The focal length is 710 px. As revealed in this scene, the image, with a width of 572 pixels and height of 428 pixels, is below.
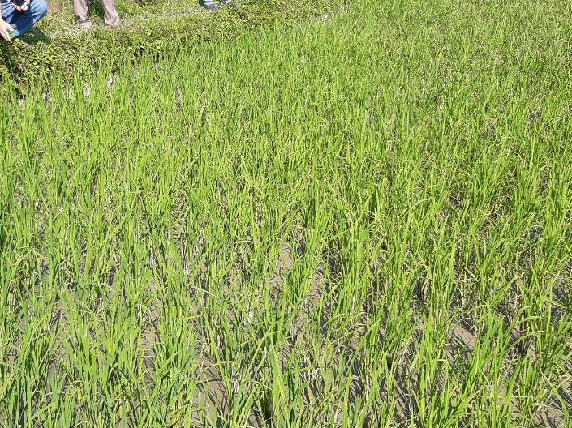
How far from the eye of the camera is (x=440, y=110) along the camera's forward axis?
11.8 ft

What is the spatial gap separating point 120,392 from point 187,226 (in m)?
0.86

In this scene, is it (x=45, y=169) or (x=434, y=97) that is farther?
(x=434, y=97)

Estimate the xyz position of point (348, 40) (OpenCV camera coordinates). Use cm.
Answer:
(44, -123, 506)

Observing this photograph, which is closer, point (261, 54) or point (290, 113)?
point (290, 113)

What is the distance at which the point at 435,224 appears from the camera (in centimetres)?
248

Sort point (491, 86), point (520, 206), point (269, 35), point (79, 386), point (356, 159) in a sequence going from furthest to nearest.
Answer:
point (269, 35) > point (491, 86) > point (356, 159) > point (520, 206) > point (79, 386)

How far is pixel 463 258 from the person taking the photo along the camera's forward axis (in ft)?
7.94

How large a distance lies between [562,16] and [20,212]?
566 cm

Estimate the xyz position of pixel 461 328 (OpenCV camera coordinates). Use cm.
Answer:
(52, 34, 226)

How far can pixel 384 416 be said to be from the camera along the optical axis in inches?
64.2

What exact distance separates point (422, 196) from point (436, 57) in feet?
7.73

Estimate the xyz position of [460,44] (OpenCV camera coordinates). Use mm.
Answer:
(1242, -1217, 5202)

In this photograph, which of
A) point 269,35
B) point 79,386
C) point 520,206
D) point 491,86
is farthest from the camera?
point 269,35

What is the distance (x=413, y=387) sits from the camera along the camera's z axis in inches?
75.7

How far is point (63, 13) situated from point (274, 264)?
4.17 meters

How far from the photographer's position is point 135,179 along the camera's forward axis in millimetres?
2613

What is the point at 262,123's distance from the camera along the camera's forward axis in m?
3.35

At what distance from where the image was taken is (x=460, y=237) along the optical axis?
8.12 feet

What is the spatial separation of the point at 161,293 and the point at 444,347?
0.77 meters

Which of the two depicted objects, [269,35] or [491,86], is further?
[269,35]

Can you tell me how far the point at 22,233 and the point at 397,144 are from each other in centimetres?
173

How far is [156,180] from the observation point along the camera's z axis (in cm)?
272
